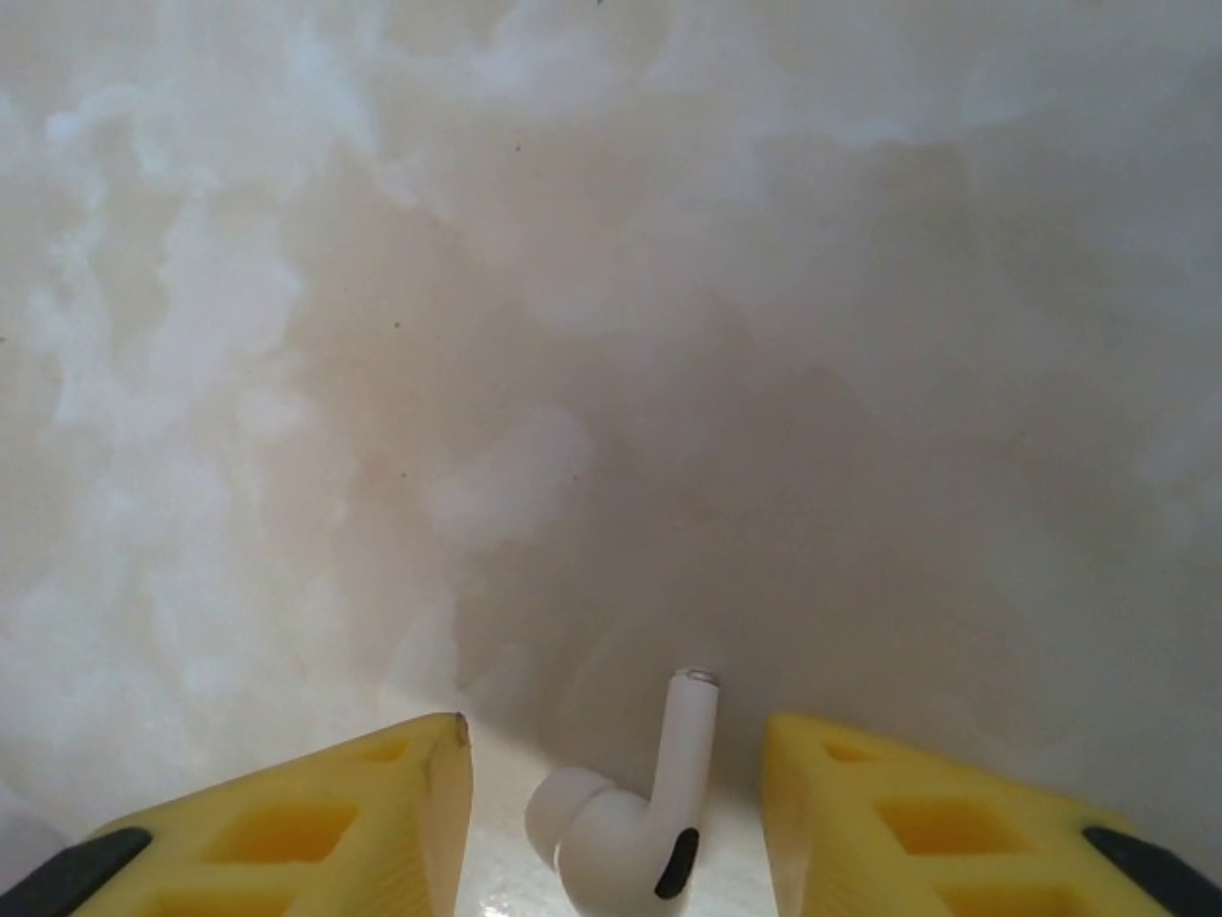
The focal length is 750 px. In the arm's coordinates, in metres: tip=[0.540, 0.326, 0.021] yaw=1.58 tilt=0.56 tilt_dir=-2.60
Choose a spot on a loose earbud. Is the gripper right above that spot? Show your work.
Loose earbud: at (615, 833)
Spot straight below the gripper: (626, 738)
Error right in the image ≈ 0.001 m
Error up in the image ≈ -0.010 m
Image right, in the arm's axes = (cos(yaw), sin(yaw)) = (cos(1.58), sin(1.58)) = (-0.009, 1.000)
Image up, in the arm's axes = (-sin(yaw), cos(yaw)) = (-1.000, -0.009)
Move = error right · image right + error up · image up = 0.001 · (-0.009, 1.000) + (-0.010) · (-1.000, -0.009) = (0.010, 0.001) m
Goal = tip + move = (0.540, 0.326) + (0.010, 0.001) = (0.550, 0.327) m
Distance to move = √(0.010² + 0.001²) = 0.010 m
Lined up (within 0.02 m)? 0.010 < 0.02, so yes
